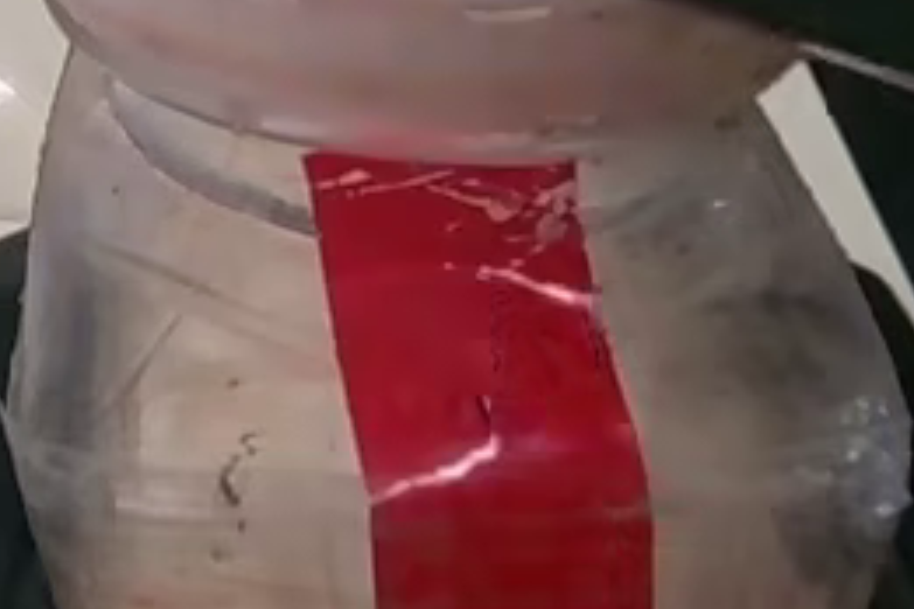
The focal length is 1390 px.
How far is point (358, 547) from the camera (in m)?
0.056
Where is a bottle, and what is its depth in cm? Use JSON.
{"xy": [457, 421], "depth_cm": 5.6}
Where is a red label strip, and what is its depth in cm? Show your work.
Location: (513, 533)
Edges: (377, 565), (649, 534)
Span in pixels = √((649 - 377)² + (565 - 534)²) = 274 px
Actual span ≈ 1.1 cm
Distance = focal length × actual span / span in pixels = 1390 × 1.1 / 274 = 5.6 cm
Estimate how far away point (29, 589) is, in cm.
6.1
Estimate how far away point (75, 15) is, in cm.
6.3
